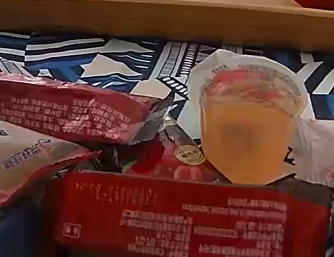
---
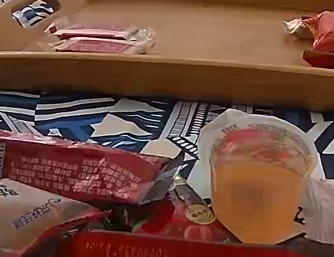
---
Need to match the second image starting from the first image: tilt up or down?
up
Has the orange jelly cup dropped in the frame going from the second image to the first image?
no
